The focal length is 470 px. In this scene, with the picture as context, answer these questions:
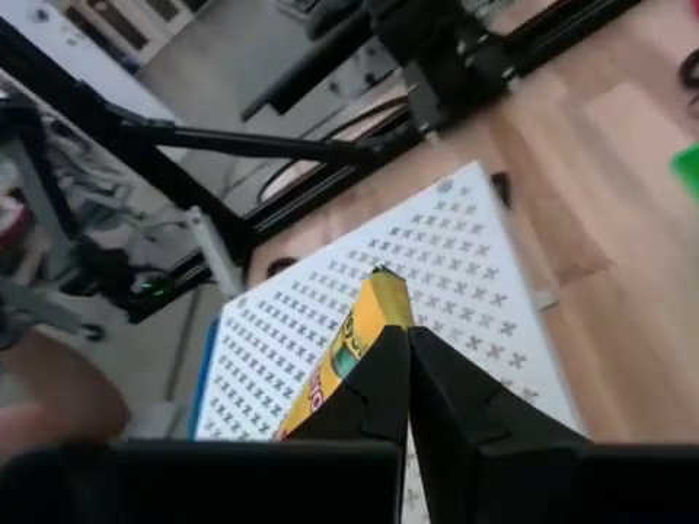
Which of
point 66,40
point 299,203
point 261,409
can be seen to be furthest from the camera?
point 66,40

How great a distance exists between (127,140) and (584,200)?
50.8cm

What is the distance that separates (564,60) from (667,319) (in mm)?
333

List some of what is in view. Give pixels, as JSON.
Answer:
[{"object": "block", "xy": [350, 338]}]

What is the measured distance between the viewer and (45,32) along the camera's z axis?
3.610 meters

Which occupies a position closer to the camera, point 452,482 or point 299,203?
point 452,482

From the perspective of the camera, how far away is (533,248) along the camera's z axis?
388 mm

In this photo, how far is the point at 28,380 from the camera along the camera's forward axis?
0.638 meters

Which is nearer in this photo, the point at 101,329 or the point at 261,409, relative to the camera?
the point at 261,409

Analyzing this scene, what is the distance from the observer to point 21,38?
50.5 cm

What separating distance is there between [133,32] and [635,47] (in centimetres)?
525.1

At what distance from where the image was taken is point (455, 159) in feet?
1.722

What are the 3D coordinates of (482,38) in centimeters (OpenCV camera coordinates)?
(15.7, -26.2, 55.0)

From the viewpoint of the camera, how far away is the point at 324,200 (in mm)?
649

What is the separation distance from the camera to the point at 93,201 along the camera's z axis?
128.81 inches

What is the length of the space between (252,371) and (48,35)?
437.9 cm

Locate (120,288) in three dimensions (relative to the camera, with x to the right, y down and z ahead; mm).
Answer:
(-371, 44, 773)

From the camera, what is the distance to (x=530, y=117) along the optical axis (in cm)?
48.7
